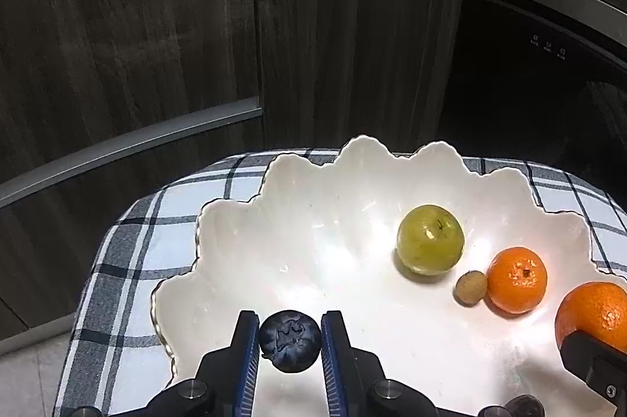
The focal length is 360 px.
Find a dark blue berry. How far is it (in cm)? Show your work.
Position in the image: (289, 340)
Edge pixels: (290, 310), (290, 373)
Span in pixels = 373 - 310 = 63 px
Real span ~ 2.1 cm
Depth = focal length * real span / span in pixels = 360 * 2.1 / 63 = 12.0 cm
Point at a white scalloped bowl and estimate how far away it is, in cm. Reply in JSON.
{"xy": [235, 242], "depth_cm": 21.2}
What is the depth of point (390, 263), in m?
0.254
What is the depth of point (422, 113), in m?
0.749
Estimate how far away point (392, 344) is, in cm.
21.3
